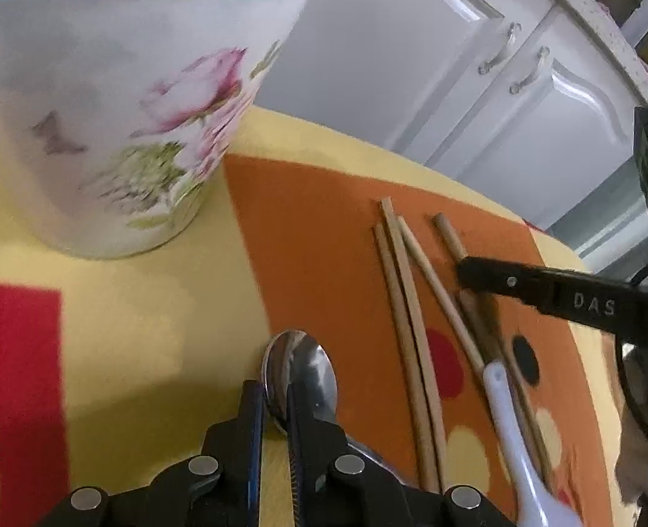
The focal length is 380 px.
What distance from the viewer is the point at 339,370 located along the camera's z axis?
15.5cm

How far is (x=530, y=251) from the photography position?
291 millimetres

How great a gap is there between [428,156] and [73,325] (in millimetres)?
646

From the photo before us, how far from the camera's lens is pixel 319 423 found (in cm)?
9.2

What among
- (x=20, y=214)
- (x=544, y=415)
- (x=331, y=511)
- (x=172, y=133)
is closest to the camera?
(x=331, y=511)

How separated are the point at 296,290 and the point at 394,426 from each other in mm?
75

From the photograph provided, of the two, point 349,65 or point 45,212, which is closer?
point 45,212

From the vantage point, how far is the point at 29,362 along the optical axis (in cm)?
10.2

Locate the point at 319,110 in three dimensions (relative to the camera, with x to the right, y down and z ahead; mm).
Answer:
(-1, -239, 556)

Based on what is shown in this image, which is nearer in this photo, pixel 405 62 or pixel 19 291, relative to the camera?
pixel 19 291

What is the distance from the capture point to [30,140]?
0.255 ft

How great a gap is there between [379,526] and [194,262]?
0.128 meters

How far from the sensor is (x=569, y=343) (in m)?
0.255

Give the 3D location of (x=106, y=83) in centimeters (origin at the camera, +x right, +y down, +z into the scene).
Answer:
(-4.7, -4.3, 6.9)

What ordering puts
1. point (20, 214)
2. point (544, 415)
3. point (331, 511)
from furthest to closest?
point (544, 415)
point (20, 214)
point (331, 511)

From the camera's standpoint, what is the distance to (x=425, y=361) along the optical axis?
169 millimetres

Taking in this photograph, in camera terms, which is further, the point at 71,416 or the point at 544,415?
the point at 544,415

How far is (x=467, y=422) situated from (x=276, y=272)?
0.122 m

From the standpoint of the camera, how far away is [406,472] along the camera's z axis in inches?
5.57

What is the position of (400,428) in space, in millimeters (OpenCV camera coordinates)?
(35, 71, 153)

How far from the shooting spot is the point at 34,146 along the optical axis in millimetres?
80

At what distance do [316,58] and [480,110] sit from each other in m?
0.286

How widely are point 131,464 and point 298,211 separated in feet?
0.468
